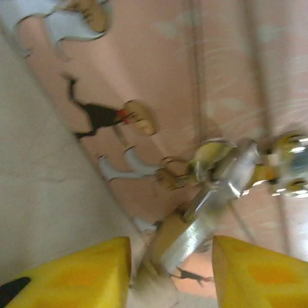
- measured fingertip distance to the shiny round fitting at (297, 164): 5cm
